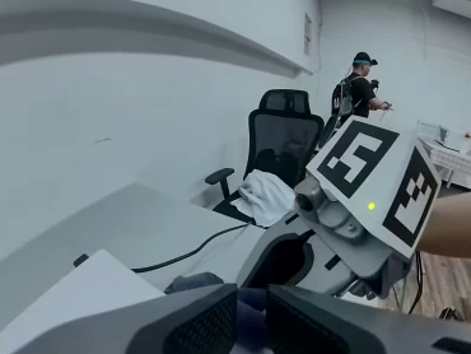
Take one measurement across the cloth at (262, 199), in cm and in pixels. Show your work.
Actual size: about 29.7 cm
Endpoints: (249, 215), (280, 179)
Apparent size = sqrt((280 - 249)^2 + (215 - 179)^2) = 48 px
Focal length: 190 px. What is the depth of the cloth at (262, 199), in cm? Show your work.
Depth = focal length * actual size / apparent size = 190 * 29.7 / 48 = 117.6 cm
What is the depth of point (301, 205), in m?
0.161
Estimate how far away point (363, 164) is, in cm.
11.2
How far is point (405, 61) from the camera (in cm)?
211.8
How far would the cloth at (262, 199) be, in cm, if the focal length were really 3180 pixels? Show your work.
Depth = focal length * actual size / apparent size = 3180 * 29.7 / 48 = 1967.6 cm
